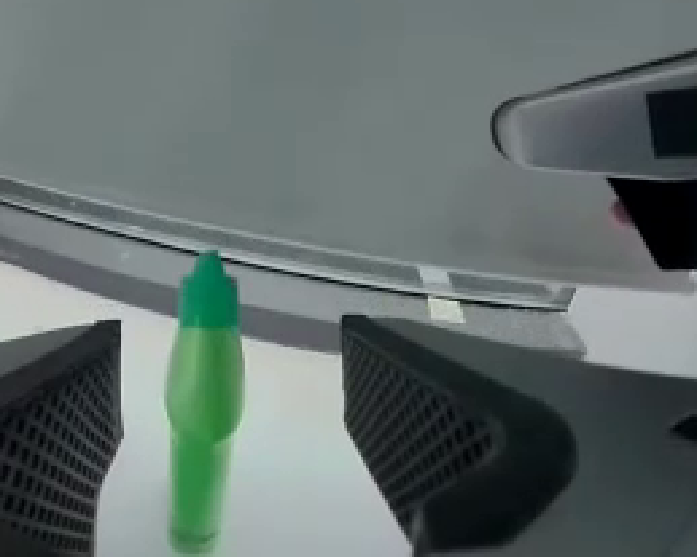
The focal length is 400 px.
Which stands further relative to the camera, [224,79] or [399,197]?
[399,197]

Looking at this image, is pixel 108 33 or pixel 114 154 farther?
pixel 114 154

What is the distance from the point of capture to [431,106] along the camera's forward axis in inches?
10.05

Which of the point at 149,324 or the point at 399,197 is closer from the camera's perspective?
the point at 399,197

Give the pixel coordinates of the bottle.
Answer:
[203,399]

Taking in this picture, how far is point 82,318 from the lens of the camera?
427mm

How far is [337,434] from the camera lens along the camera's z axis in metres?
0.42

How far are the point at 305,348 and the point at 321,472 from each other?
0.446 feet

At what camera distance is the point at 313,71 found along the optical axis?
23.8cm

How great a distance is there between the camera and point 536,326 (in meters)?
0.53

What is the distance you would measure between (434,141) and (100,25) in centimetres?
25.2

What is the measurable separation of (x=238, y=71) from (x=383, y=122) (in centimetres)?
10.4

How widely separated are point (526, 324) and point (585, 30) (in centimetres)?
36.6

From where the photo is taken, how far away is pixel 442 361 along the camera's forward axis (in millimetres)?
82

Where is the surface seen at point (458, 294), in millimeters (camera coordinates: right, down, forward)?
(136, 23, 538)

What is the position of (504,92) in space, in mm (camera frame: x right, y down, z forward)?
(108, -114, 252)

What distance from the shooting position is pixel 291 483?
1.237ft

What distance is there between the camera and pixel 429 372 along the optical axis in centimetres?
8.0
